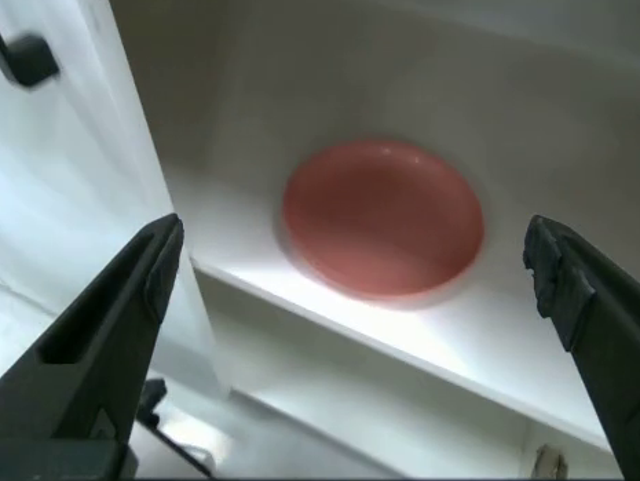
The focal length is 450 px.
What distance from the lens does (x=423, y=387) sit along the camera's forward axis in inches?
21.86

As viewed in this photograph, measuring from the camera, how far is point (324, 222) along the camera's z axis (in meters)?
0.353

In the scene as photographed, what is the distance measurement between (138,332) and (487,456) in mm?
531

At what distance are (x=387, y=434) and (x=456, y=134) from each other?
0.355 metres

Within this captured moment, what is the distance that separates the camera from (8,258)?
548 mm

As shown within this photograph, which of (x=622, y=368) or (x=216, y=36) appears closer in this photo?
(x=622, y=368)

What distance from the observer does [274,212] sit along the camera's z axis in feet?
1.226

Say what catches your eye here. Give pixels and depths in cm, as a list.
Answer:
- red plate (386, 217): 35.5 cm

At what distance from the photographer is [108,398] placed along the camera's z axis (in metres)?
0.080

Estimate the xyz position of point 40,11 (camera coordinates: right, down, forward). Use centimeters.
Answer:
(-12.2, -10.0, 19.5)

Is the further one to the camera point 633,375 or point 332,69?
point 332,69

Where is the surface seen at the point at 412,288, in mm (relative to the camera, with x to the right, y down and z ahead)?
(67, 35, 320)

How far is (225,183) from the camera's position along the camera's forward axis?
39.3cm

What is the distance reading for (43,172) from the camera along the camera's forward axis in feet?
1.045

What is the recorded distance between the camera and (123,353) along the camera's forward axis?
0.086 m

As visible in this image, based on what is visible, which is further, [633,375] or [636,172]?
[636,172]

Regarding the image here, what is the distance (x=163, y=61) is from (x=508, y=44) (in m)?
0.396

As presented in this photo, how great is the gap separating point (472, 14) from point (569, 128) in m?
0.218
